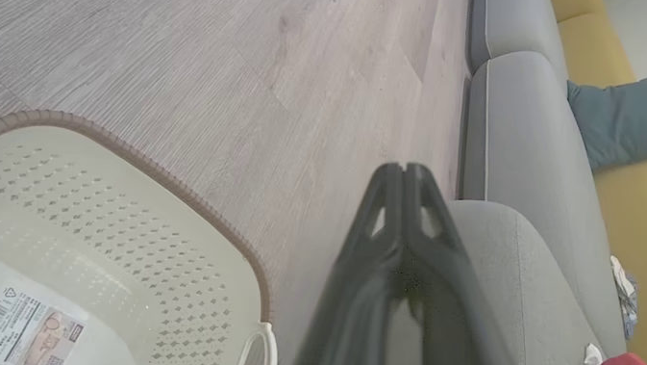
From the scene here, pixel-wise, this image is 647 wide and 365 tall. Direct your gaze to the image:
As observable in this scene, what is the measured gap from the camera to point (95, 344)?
0.51m

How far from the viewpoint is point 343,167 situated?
3.106ft

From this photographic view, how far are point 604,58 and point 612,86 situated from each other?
1.340ft

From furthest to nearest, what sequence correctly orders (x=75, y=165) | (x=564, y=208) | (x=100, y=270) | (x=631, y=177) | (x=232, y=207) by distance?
(x=631, y=177) → (x=564, y=208) → (x=232, y=207) → (x=100, y=270) → (x=75, y=165)

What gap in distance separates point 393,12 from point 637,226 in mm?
1159

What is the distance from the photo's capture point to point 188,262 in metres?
0.52

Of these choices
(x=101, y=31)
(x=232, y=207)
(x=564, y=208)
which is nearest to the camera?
(x=101, y=31)

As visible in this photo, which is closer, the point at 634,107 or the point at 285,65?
the point at 285,65

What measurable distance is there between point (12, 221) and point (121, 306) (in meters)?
0.13

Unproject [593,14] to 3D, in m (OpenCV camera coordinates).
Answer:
(1.611, -1.000, 2.505)

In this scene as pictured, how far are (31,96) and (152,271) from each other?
0.21 meters

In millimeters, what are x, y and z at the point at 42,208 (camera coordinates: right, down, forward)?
(-246, 20, 472)

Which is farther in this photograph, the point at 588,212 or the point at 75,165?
the point at 588,212

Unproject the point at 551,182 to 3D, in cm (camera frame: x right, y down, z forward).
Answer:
(61.3, 0.6, 120.5)

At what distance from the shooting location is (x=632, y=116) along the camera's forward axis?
172.5 cm

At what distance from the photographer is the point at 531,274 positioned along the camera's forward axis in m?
0.63

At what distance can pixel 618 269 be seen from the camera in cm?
130.9

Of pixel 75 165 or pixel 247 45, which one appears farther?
pixel 247 45

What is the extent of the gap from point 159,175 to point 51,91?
18.5cm

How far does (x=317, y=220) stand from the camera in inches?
33.25

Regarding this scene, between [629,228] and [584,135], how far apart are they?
0.41m

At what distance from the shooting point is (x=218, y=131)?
2.324ft

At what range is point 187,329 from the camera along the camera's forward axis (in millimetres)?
537
